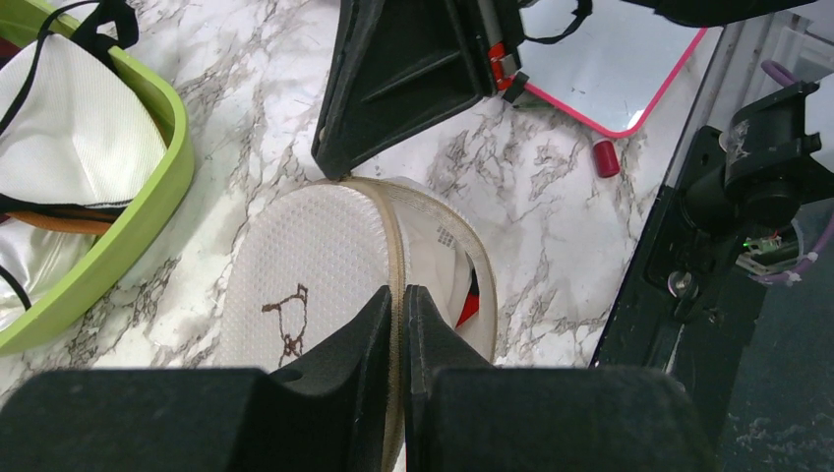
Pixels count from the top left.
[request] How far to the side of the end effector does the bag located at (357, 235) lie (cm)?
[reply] 1.7 centimetres left
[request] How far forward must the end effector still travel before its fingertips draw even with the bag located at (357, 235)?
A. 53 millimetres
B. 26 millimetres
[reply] B.
